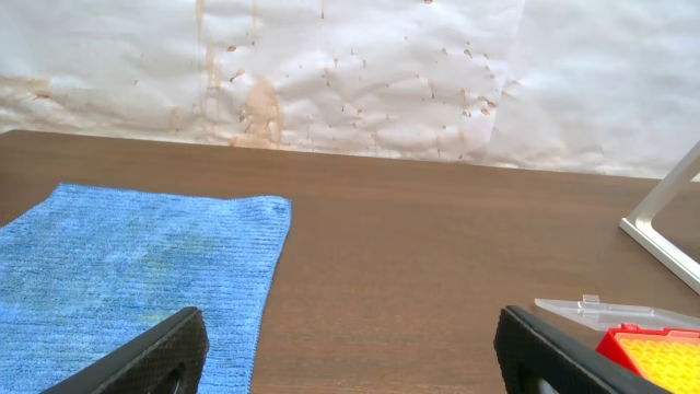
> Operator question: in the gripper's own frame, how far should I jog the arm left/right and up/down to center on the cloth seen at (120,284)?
21.2 cm left and 13.7 cm down
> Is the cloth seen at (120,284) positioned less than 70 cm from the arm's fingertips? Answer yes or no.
yes
